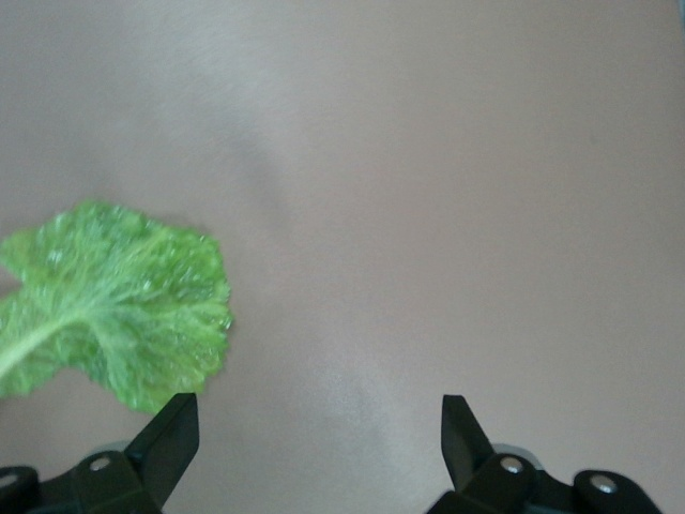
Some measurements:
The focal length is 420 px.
> what is distance of the lettuce near (117, 305) to the camera
(Unit: cm)
23.4
> what depth is the spot at (200, 164) at
(Unit: cm)
25.2
> Depth of the spot at (33, 270) from the viewer in cm?
23.0
> How far away from the viewer does the spot at (514, 405) sit in cm?
32.8
> Which is closest to the camera between the spot at (587, 208) and the spot at (301, 135)?
spot at (301, 135)
> Of the spot at (394, 463) and the spot at (71, 33), which has the smaller depth?
spot at (71, 33)
